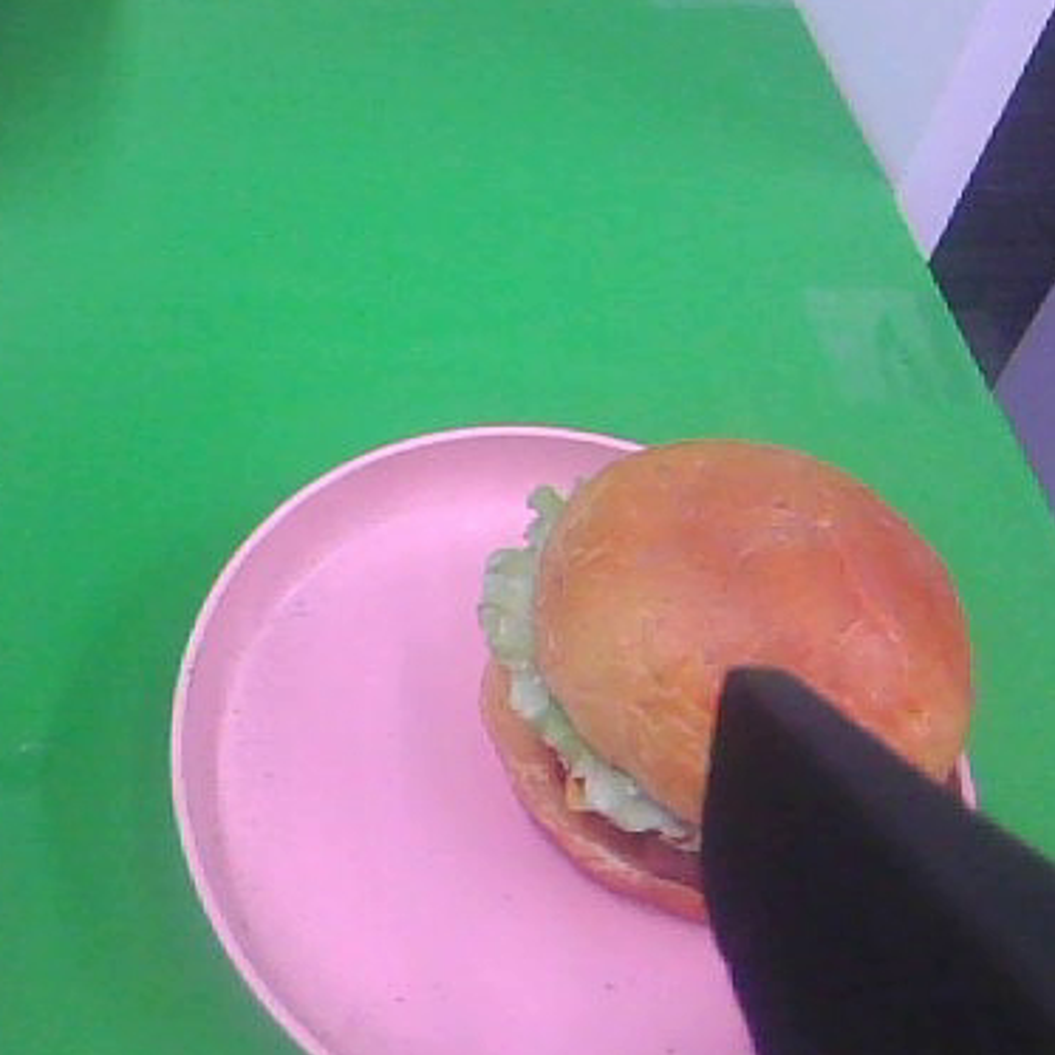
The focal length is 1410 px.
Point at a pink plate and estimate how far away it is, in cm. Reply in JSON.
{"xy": [349, 810], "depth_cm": 36.6}
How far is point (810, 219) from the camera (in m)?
0.528
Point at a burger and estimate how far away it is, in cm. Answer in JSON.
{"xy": [722, 646], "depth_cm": 30.3}
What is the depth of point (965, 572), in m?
0.421
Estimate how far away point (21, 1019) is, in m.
0.330
